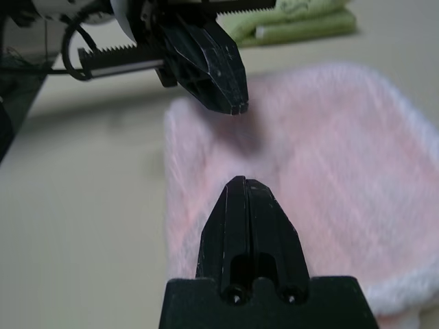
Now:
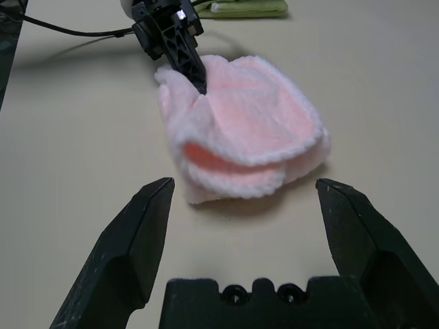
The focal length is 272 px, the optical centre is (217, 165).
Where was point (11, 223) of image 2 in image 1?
out of view
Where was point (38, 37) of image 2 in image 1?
[56, 91]
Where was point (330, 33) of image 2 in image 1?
[422, 44]
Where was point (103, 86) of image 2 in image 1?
[115, 148]
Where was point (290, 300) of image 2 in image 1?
on the gripper
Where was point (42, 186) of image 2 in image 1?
out of view
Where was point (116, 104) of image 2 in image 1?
[127, 176]
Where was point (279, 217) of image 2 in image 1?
out of view
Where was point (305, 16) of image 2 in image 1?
[380, 28]
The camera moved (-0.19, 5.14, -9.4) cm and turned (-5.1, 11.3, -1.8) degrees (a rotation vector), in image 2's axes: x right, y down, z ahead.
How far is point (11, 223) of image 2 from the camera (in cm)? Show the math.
Match in image 1: out of view, so can't triangulate
Depth by eye: about 18.7 cm
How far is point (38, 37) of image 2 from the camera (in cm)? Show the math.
Match in image 1: (56, 91)
Lens distortion: small
Without the rotation = (56, 91) rotated by (5.1, -11.3, 1.8) degrees = (-31, 43)
Shift in x = -31 - 38 = -69 px
Pixels from centre = -31 - 217 = -248 px
Depth = (focal length * move right - pixels from centre * move ahead) / shift = (272 * (-0.19) - (-248) * (-9.4)) / (-69) = (-51.68 - 2331.2) / (-69) = -2382.88 / (-69) = 34.5 cm
